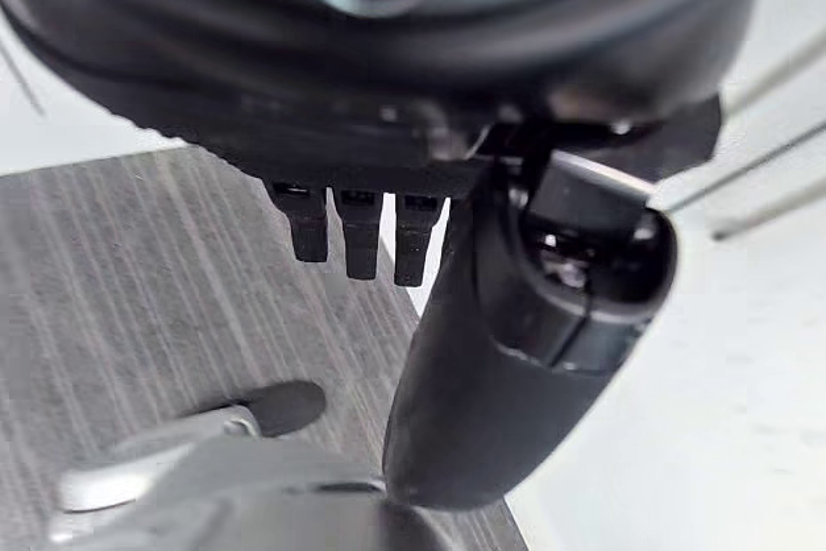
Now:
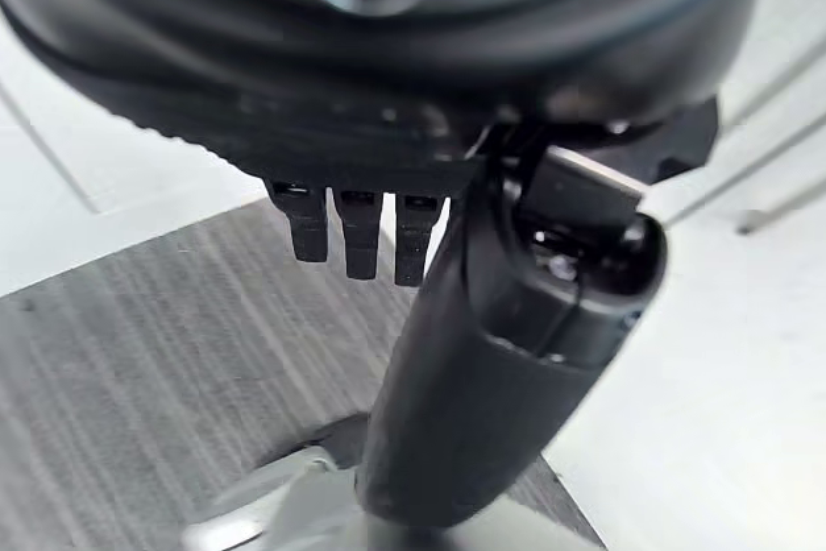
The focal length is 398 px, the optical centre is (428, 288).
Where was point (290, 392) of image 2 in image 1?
[229, 347]
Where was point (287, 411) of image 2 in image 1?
[222, 367]
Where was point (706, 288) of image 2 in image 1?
[671, 296]
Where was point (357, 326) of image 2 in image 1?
[314, 291]
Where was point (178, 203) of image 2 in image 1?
hidden
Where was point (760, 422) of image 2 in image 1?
[701, 445]
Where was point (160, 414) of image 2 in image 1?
[78, 346]
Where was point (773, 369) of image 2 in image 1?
[724, 391]
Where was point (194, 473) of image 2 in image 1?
[105, 415]
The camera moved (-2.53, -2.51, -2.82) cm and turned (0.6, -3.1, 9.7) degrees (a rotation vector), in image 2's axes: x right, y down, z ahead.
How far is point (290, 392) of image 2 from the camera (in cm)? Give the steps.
Match in image 1: (229, 347)
Lens distortion: small
Corrected for the turn = (229, 347) rotated by (-0.6, 3.1, -9.7) degrees = (267, 380)
Shift in x = 267 - 290 = -23 px
Pixels from centre = 267 - 428 = -161 px
Depth = (focal length * move right - pixels from centre * move ahead) / shift = (398 * (-2.53) - (-161) * (-2.82)) / (-23) = (-1006.94 - 454.02) / (-23) = -1460.96 / (-23) = 63.5 cm
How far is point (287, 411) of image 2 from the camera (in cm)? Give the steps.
Match in image 1: (222, 367)
Lens distortion: small
Corrected for the turn = (222, 367) rotated by (-0.6, 3.1, -9.7) degrees = (264, 400)
Shift in x = 264 - 287 = -23 px
Pixels from centre = 264 - 428 = -164 px
Depth = (focal length * move right - pixels from centre * move ahead) / shift = (398 * (-2.53) - (-164) * (-2.82)) / (-23) = (-1006.94 - 462.48) / (-23) = -1469.42 / (-23) = 63.9 cm
